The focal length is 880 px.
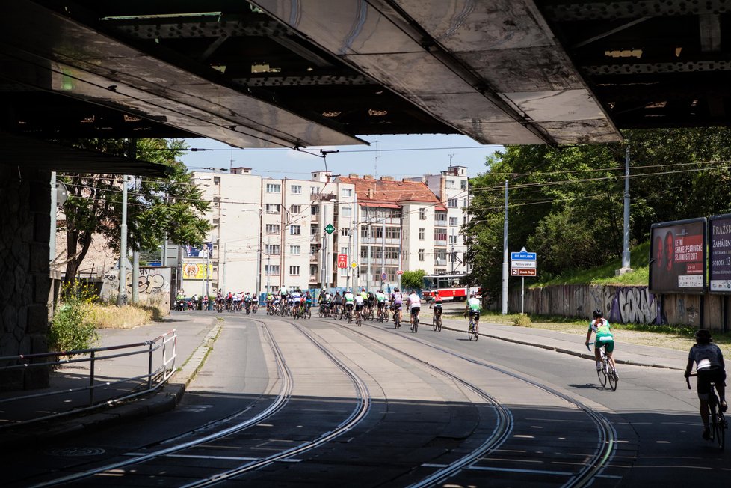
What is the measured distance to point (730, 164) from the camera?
38156 mm

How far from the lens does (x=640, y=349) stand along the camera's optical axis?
91.1 feet

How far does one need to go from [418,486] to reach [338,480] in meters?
0.76

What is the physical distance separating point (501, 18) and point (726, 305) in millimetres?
28447

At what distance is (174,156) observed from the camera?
4209 centimetres

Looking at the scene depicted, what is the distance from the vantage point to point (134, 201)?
42000mm

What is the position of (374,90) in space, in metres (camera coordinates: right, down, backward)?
(0.12, -1.96, -11.23)

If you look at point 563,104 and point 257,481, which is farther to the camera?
point 563,104

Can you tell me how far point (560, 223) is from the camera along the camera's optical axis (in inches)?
2103

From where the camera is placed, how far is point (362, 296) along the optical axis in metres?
48.0

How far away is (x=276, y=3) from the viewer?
6.86 m

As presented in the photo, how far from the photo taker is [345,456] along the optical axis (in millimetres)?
9750

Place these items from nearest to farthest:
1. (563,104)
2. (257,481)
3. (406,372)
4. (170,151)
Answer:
1. (257,481)
2. (563,104)
3. (406,372)
4. (170,151)

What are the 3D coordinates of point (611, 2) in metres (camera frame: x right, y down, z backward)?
(2.13, -2.09, -7.61)

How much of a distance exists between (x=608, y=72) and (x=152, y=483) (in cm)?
634

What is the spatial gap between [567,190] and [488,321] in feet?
36.6

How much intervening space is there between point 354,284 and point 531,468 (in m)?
64.1

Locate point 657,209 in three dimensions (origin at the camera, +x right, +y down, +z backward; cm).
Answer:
(1716, -204, -5166)

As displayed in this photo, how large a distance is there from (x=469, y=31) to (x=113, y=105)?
520 cm

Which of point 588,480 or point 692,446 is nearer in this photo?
point 588,480

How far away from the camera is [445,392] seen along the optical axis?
54.0 feet

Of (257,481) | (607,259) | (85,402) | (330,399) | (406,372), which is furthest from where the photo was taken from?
(607,259)

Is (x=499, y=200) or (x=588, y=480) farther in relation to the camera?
(x=499, y=200)
